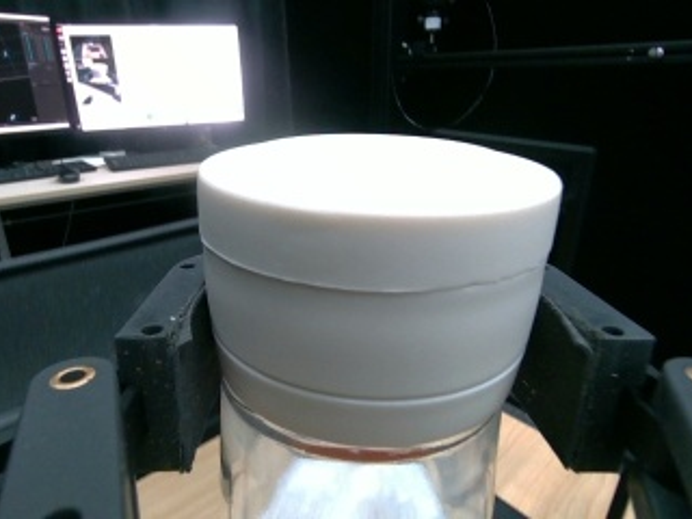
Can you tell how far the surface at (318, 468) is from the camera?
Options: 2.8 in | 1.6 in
2.8 in

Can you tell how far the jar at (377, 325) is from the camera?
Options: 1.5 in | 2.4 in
2.4 in

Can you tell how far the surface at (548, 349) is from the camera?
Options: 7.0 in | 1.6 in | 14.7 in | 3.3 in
3.3 in

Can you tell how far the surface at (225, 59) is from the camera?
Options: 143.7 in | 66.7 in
66.7 in

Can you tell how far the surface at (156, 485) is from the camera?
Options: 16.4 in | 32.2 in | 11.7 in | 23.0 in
16.4 in

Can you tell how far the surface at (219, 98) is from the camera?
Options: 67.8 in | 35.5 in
67.8 in

